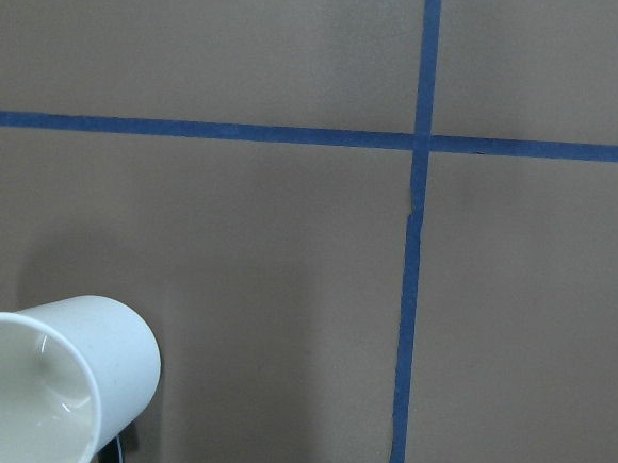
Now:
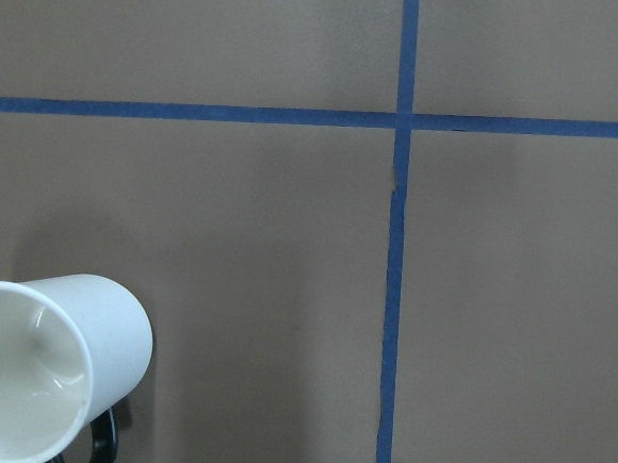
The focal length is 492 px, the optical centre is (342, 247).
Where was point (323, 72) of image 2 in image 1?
[339, 91]
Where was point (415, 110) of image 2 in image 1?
[433, 131]
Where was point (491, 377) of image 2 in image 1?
[507, 406]
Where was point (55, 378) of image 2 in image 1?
[63, 402]
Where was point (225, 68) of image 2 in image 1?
[237, 85]
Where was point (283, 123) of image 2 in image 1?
[297, 143]
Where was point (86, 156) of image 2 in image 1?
[93, 174]
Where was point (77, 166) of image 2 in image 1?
[83, 184]
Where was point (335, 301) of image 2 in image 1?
[347, 326]
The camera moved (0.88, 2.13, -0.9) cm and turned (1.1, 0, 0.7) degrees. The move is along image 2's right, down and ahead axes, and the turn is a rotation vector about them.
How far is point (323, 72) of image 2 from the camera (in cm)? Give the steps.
Same point in image 1: (339, 91)
Lens distortion: small
With the camera's turn undone = (339, 91) rotated by (-1.1, 0, -0.7) degrees = (337, 101)
Parallax in y = 101 - 72 = 29 px
Pixels from centre = 101 - 247 = -146 px
Depth = (focal length * move down - pixels from centre * move ahead) / parallax = (492 * 2.13 - (-146) * (-0.9)) / 29 = (1047.96 - 131.4) / 29 = 916.56 / 29 = 31.6 cm
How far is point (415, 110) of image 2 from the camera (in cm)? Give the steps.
Same point in image 1: (433, 131)
Lens distortion: small
With the camera's turn undone = (433, 131) rotated by (-1.1, 0, -0.7) degrees = (431, 140)
Parallax in y = 140 - 110 = 30 px
Pixels from centre = 140 - 247 = -107 px
Depth = (focal length * move down - pixels from centre * move ahead) / parallax = (492 * 2.13 - (-107) * (-0.9)) / 30 = (1047.96 - 96.3) / 30 = 951.66 / 30 = 31.7 cm
